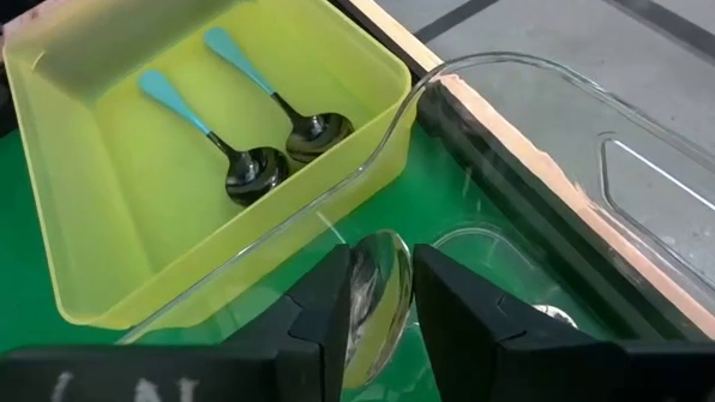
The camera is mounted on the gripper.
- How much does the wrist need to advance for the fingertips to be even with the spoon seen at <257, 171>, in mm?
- Close to 129 millimeters.
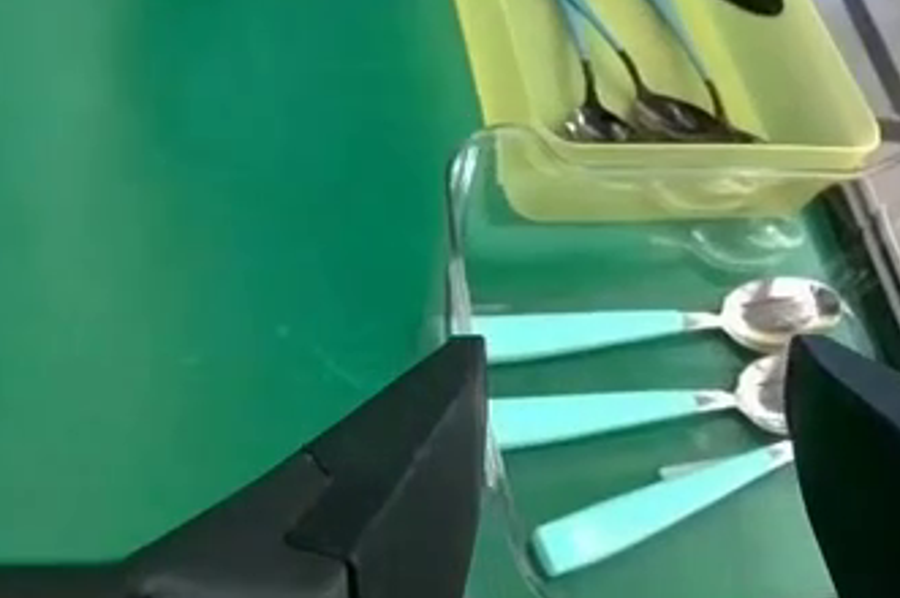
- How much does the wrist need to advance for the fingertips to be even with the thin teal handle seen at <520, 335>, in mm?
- Close to 237 millimeters.
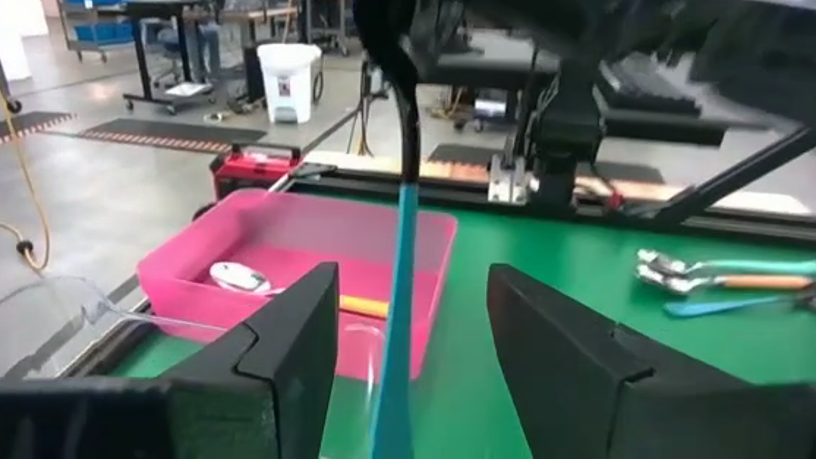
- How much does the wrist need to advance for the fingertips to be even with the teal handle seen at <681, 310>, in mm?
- Close to 286 millimeters.
